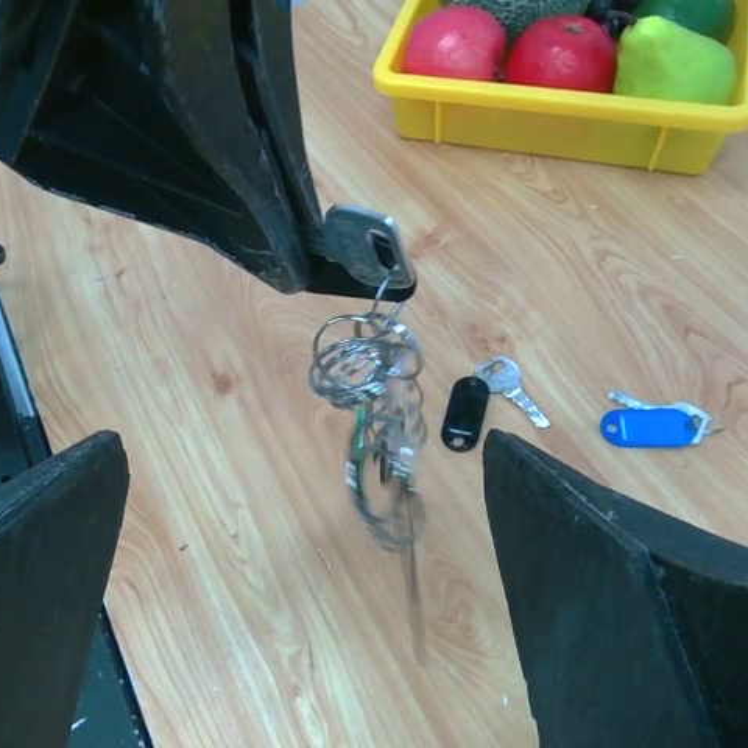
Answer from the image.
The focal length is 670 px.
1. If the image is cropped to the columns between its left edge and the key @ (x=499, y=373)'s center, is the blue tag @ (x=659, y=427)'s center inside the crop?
no
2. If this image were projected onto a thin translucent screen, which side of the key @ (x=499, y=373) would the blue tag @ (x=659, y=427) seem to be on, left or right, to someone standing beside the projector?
right
